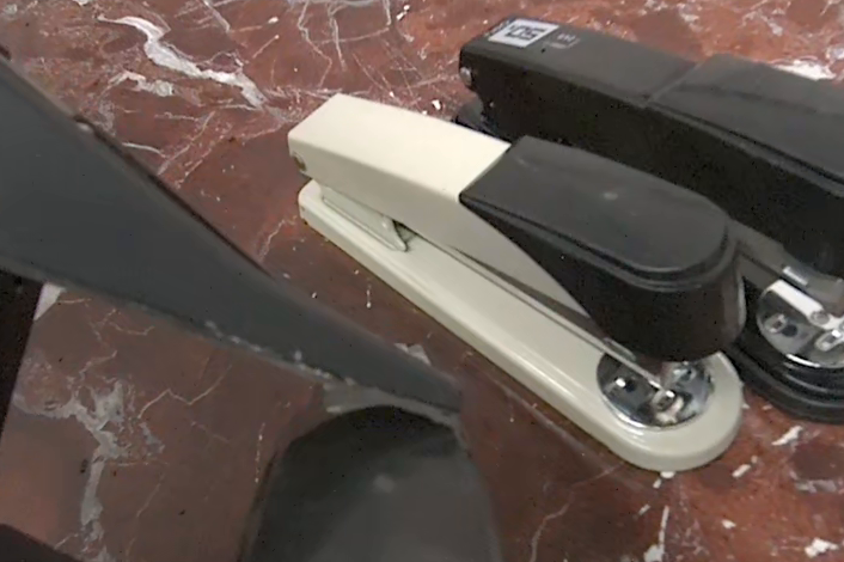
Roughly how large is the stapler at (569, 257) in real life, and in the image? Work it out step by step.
Actual span ≈ 13.2 cm
Edges: (355, 97), (740, 385)
Span in pixels = √((740 − 355)² + (385 − 97)²) = 481 px
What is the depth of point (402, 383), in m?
0.106
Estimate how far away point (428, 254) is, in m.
0.244
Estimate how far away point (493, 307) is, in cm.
22.8
